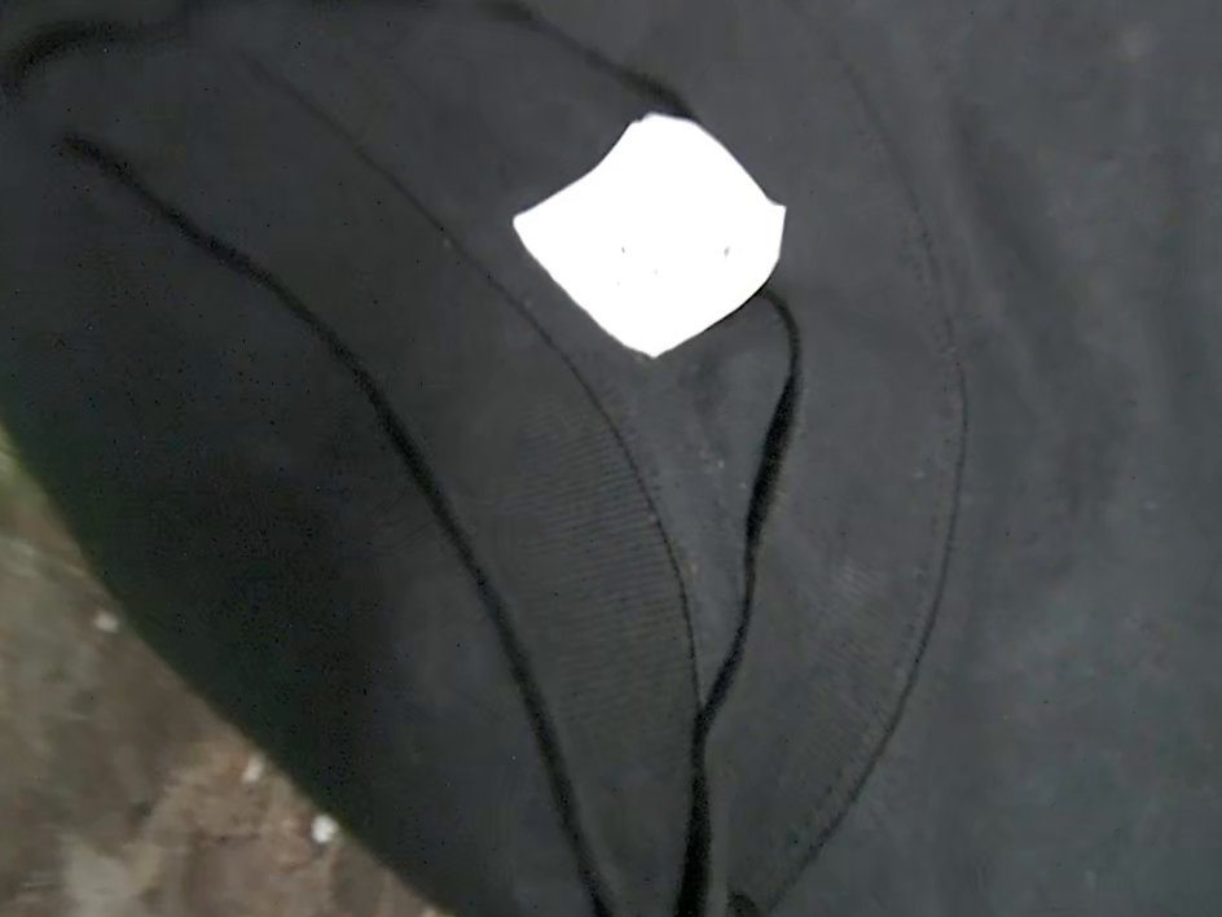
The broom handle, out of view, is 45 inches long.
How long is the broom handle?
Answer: 45 inches
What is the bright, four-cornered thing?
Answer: A white tag or label
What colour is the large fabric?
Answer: The large fabric is dark grey, nearly black.
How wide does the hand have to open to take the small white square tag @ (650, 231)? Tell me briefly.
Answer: Around 0.033 m, I'd say.
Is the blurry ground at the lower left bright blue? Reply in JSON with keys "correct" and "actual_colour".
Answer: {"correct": false, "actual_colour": "brown"}
